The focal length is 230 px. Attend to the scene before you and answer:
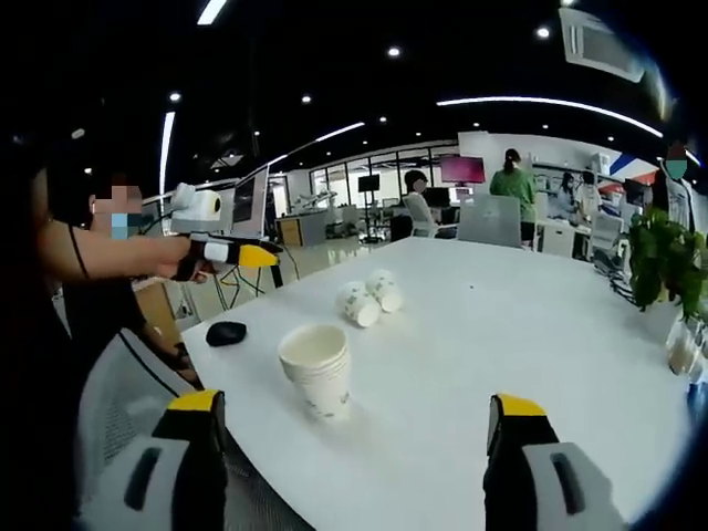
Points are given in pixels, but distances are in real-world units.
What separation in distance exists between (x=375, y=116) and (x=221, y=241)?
175.86 inches

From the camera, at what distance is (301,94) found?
2.601 m

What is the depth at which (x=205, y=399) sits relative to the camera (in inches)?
3.10

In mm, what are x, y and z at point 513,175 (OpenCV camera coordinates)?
(1584, -1083, 1751)

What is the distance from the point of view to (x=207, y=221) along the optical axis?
275mm

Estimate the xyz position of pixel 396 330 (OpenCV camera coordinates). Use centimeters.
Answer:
(7.7, 8.8, 42.9)

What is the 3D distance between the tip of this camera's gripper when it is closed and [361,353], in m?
0.256

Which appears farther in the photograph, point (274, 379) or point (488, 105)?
point (488, 105)

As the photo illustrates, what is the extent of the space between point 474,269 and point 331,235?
197.06 inches

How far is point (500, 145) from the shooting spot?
3491mm

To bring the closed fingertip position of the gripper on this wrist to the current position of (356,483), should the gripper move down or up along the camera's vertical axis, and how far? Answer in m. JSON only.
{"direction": "down", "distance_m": 0.141}

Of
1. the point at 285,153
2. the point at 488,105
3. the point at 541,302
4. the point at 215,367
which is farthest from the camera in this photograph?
the point at 285,153

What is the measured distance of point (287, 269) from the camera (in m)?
3.596

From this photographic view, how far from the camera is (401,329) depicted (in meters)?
0.430

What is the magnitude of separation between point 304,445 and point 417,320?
319 mm

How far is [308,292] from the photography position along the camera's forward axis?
2.138 ft

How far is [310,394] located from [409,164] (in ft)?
19.584

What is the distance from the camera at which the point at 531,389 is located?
0.229 m

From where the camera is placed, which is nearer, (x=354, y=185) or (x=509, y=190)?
(x=509, y=190)

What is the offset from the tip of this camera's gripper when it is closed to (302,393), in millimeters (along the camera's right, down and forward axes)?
(-66, 59, 91)

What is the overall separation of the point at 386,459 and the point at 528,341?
1.044 ft

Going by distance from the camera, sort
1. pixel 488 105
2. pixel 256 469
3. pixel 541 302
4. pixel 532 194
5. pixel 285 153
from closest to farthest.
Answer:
pixel 256 469, pixel 541 302, pixel 532 194, pixel 488 105, pixel 285 153

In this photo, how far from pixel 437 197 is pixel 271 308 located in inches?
161.62

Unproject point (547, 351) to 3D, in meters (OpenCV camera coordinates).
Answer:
(0.329, 0.117, 0.288)

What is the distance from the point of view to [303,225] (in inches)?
190.30

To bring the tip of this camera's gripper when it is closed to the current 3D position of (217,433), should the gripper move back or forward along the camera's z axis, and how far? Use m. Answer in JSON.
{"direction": "back", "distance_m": 0.062}

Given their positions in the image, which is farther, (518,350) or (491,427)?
(518,350)
